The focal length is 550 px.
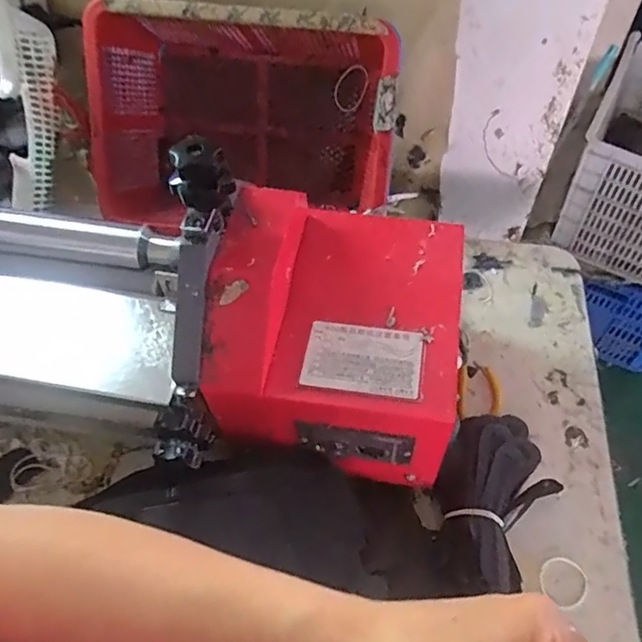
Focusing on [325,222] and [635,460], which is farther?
[635,460]

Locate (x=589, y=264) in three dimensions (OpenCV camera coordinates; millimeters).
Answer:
(650, -137, 1282)

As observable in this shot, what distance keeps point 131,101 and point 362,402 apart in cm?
66.2

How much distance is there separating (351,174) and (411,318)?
435 mm

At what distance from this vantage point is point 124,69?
0.786 m

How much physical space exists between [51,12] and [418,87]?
54.8cm

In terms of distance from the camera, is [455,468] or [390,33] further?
[390,33]

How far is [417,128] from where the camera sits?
0.860 m

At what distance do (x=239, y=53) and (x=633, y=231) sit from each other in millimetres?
918

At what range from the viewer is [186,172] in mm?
407

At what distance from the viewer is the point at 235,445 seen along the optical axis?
486 millimetres

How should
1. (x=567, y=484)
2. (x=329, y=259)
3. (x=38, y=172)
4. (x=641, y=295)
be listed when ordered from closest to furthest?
1. (x=329, y=259)
2. (x=567, y=484)
3. (x=38, y=172)
4. (x=641, y=295)

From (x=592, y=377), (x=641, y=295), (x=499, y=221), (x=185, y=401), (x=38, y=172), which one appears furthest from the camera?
(x=641, y=295)

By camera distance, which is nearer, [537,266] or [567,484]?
[567,484]

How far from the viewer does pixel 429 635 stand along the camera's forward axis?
0.203 meters

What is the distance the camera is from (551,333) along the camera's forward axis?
0.688m

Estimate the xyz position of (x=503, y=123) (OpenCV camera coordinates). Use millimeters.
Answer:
(284, -307, 828)

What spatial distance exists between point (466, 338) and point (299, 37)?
1.484ft

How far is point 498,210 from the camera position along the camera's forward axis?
964mm

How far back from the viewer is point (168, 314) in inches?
19.06

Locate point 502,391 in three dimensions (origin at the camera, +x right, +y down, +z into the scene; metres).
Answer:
(0.218, 0.084, 0.645)

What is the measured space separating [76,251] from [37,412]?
14.6 cm

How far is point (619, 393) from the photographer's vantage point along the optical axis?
147.0 cm
